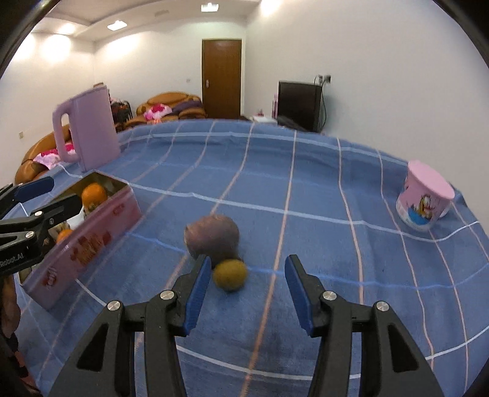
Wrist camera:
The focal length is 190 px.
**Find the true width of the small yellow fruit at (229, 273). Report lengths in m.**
~0.026 m

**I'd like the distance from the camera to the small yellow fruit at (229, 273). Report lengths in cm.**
~14.2 cm

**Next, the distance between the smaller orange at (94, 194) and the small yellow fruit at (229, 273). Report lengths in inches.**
~9.5 in

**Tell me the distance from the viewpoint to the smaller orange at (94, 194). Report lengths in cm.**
~21.5 cm

